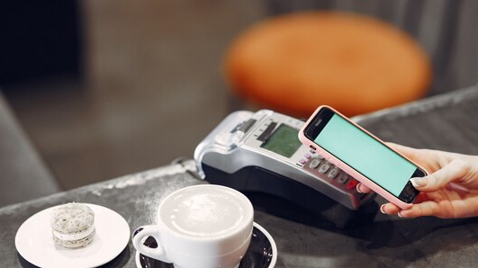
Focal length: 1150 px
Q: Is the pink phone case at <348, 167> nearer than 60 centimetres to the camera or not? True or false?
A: false
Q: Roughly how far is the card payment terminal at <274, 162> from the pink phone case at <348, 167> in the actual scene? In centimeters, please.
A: ~9.2 centimetres
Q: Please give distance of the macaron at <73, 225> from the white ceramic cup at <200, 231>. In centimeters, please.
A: ~14.4 centimetres
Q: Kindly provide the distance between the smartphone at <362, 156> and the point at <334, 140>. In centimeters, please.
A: ~3.3 centimetres
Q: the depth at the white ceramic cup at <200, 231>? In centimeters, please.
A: ~109.3 centimetres
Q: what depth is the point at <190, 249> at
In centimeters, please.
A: ~108.9 centimetres
